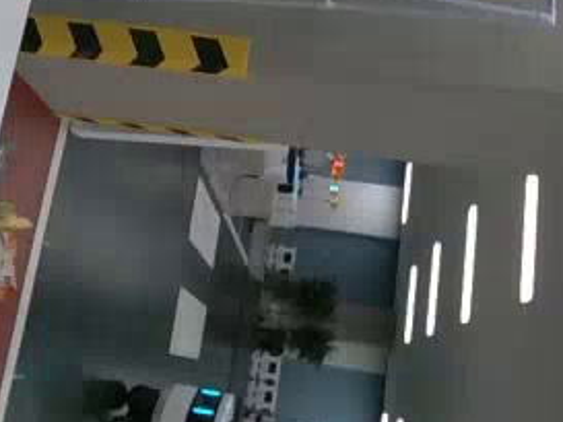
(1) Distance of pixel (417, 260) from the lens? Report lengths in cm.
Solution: The depth is 1070.4 centimetres.
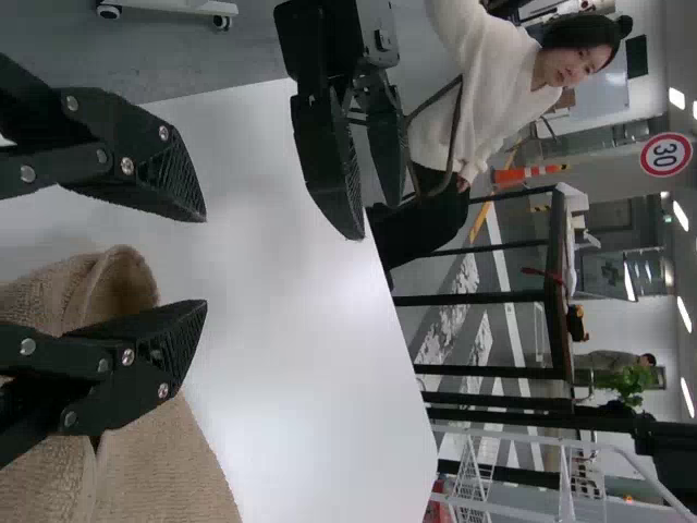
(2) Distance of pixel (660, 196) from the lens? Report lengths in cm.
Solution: The depth is 563.8 centimetres.
